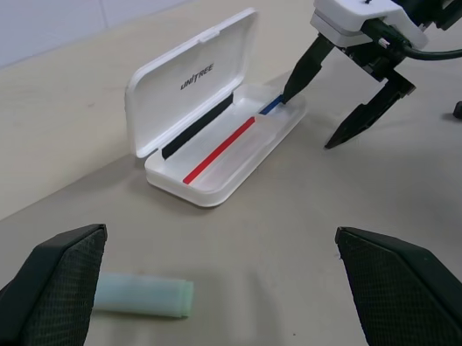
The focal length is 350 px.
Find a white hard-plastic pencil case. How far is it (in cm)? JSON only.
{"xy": [201, 127], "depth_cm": 35.7}
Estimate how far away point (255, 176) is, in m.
0.31
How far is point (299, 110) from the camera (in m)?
0.36
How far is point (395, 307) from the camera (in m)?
0.07
